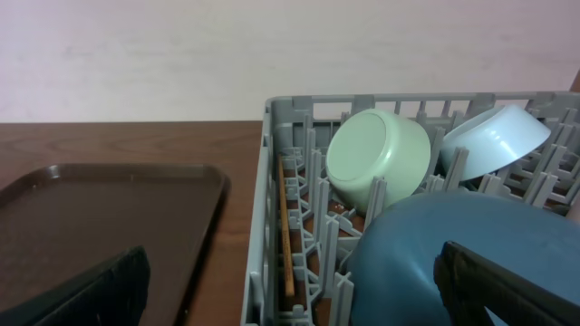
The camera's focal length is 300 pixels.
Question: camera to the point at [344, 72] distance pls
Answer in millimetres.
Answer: 569 millimetres

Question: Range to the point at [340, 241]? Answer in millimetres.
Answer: 303 millimetres

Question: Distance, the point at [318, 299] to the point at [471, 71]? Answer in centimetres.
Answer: 53.7 centimetres

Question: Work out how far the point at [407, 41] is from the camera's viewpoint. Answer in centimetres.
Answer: 53.8 centimetres

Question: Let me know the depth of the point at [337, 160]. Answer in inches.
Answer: 13.1 inches

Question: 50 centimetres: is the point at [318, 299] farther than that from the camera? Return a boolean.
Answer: false

